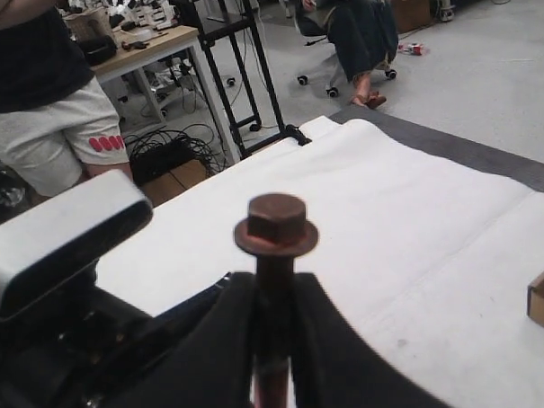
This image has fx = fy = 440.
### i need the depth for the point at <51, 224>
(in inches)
6.7 inches

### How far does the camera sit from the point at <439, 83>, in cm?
246.7 centimeters

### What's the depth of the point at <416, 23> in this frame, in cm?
324.5 centimeters

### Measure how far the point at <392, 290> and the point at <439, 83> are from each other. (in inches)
90.1 inches

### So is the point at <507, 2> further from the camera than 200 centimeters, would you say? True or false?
true

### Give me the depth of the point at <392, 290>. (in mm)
474 millimeters

